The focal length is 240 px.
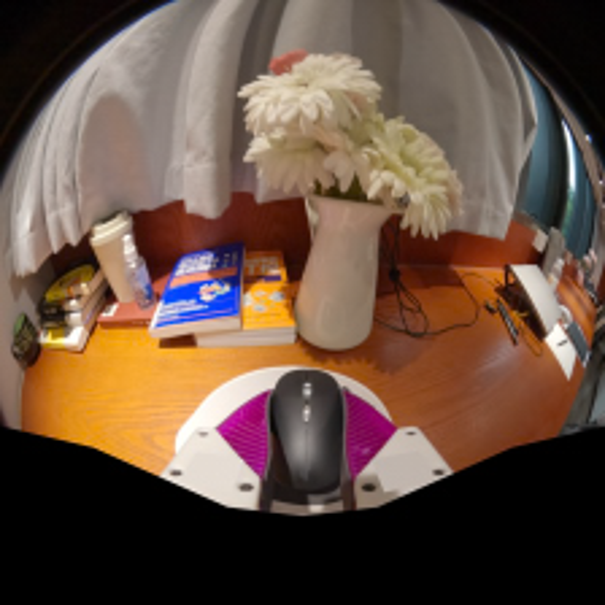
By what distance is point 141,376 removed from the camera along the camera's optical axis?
10.93 inches

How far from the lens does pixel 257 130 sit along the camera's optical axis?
0.146 metres

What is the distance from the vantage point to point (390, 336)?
37.5cm

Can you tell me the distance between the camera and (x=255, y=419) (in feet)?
0.363

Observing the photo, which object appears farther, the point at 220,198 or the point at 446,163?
the point at 220,198

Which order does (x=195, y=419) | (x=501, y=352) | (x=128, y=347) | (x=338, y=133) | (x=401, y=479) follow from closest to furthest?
(x=401, y=479) < (x=338, y=133) < (x=195, y=419) < (x=128, y=347) < (x=501, y=352)

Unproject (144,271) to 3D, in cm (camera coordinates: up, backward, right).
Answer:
(4.9, -31.6, -25.6)

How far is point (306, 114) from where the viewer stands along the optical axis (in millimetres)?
119

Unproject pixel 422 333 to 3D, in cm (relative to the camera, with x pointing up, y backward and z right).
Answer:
(-5.7, -38.1, 21.3)

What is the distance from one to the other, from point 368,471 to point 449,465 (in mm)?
260

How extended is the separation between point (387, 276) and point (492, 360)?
303mm

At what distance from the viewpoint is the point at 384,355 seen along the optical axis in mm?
345

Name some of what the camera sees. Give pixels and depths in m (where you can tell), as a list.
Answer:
- white box (536,295)
- white curtain (136,122)
- dark grey computer mouse (306,436)
- wooden desk (136,392): 0.255 m

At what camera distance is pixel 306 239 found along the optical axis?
1.596 feet

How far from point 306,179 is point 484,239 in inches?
26.08

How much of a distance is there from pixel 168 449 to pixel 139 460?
0.052 meters

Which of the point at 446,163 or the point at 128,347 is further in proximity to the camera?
the point at 128,347

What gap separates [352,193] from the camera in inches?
8.48
